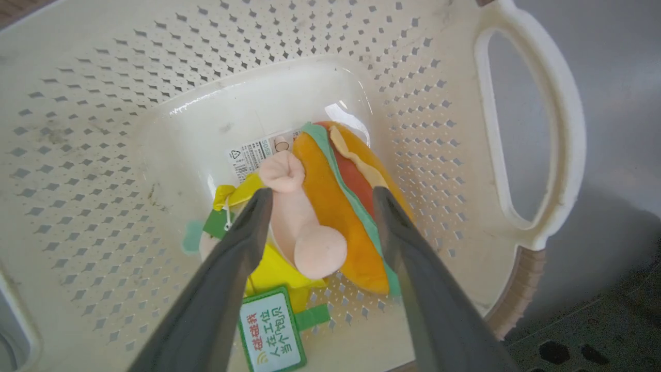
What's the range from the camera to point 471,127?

About 5.9 inches

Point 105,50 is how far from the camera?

About 5.9 inches

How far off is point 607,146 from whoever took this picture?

About 11.2 inches

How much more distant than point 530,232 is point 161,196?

About 5.7 inches

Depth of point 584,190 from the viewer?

About 11.6 inches

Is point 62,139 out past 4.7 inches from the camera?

Yes

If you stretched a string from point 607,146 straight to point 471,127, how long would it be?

About 11.1 inches

